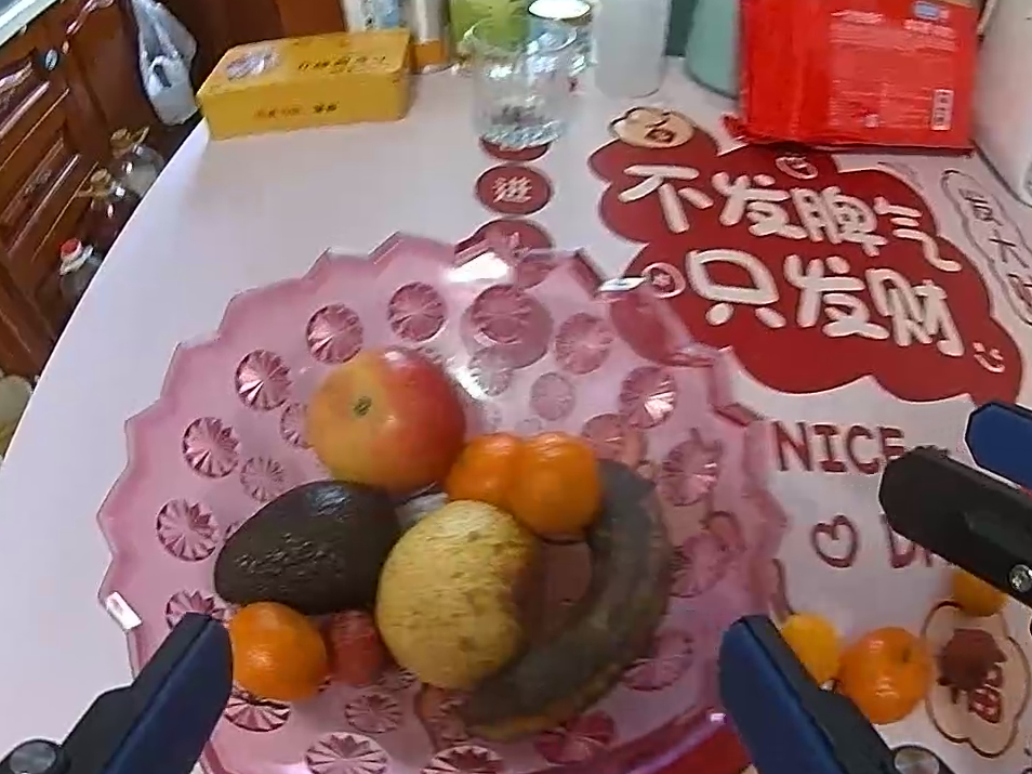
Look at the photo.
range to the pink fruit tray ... 313 millimetres
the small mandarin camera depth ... 222 millimetres
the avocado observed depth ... 251 millimetres
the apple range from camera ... 279 millimetres
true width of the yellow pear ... 53 millimetres
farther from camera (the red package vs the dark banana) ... The red package
